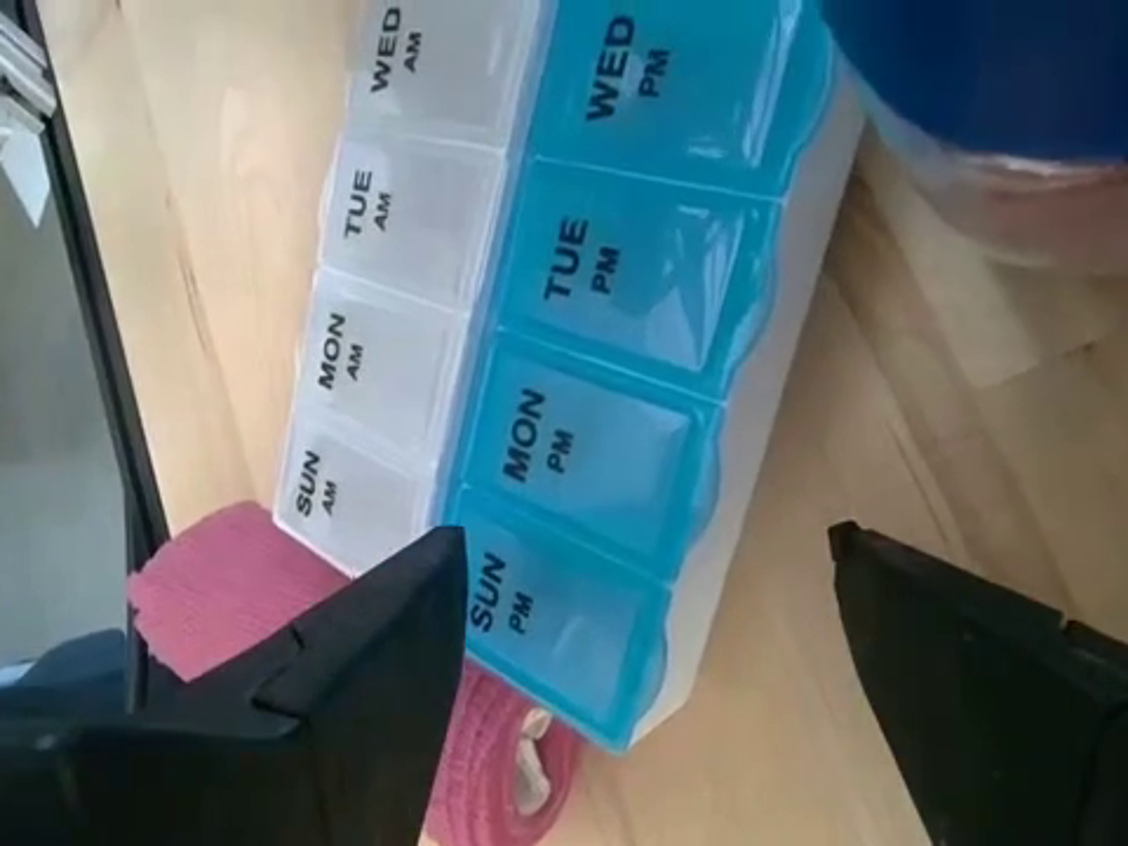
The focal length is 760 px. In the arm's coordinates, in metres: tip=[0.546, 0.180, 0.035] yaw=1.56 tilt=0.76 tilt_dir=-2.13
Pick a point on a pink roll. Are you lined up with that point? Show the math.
Pink roll: pixel (231, 579)
Spot straight below the gripper: (661, 559)
Error right in the picture ≈ -0.108 m
Error up in the picture ≈ -0.015 m
Picture right, in the arm's axes = (cos(yaw), sin(yaw)) = (cos(1.56), sin(1.56)) = (0.011, 1.000)
Picture up, in the arm's axes = (-sin(yaw), cos(yaw)) = (-1.000, 0.011)
Move = error right × picture right + error up × picture up = -0.108 × (0.011, 1.000) + (-0.015) × (-1.000, 0.011) = (0.014, -0.108) m
New position = tip + move = (0.546, 0.180) + (0.014, -0.108) = (0.560, 0.072) m
Length of the move = √(0.014² + (-0.108)²) = 0.109 m
Lined up (within 0.02 m)? 0.109 ≥ 0.02, so no
